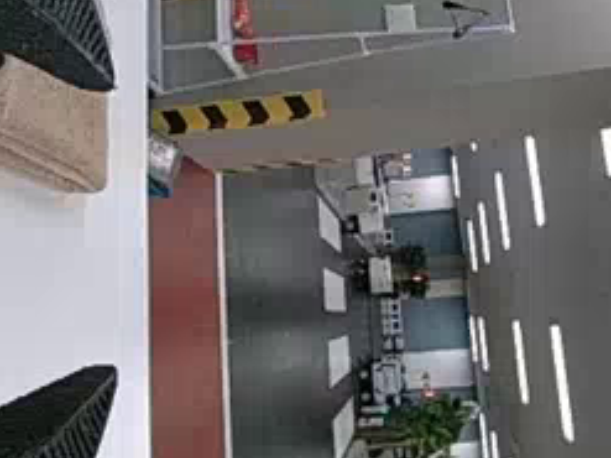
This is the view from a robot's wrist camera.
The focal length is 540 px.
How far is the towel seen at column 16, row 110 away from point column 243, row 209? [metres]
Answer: 3.65 m.
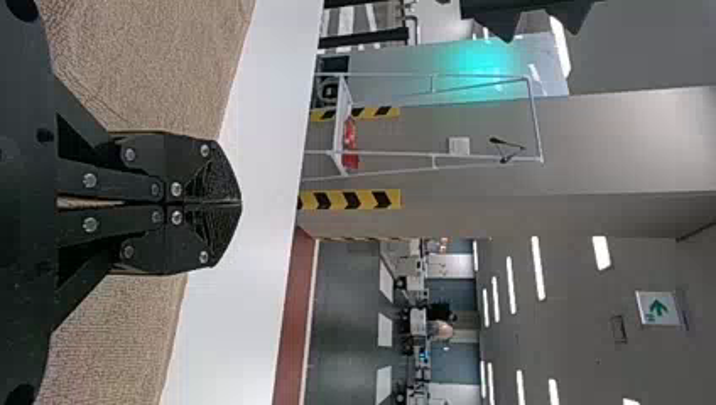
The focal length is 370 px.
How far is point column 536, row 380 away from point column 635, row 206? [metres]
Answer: 5.39 m.
